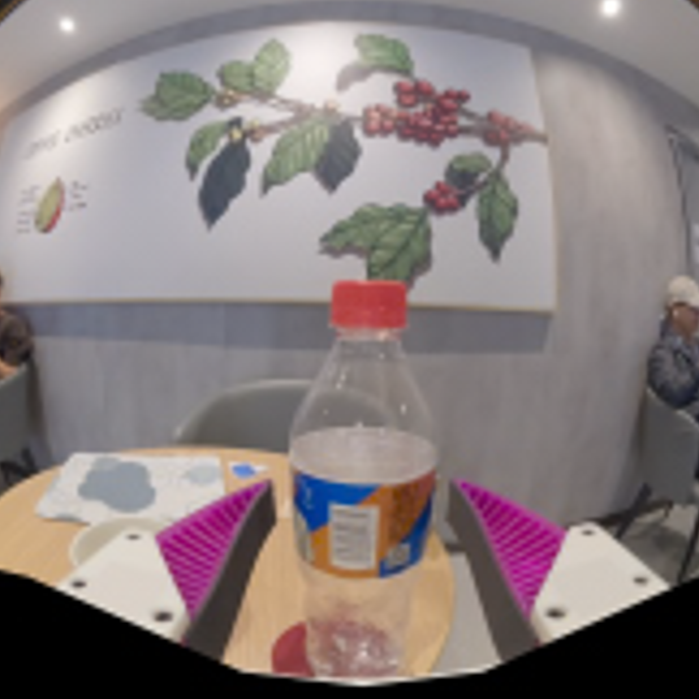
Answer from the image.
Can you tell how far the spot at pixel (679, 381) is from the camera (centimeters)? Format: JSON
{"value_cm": 100.4}
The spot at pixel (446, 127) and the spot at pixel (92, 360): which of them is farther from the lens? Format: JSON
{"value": "spot at pixel (92, 360)"}
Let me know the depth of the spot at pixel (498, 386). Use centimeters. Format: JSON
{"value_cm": 134.7}
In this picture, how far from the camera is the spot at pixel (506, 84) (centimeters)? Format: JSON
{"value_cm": 116.3}
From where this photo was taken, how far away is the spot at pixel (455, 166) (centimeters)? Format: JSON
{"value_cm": 121.4}
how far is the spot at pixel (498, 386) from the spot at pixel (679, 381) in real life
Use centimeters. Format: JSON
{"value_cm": 76.7}
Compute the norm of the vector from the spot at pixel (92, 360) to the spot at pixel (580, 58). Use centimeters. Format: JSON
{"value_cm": 275.1}
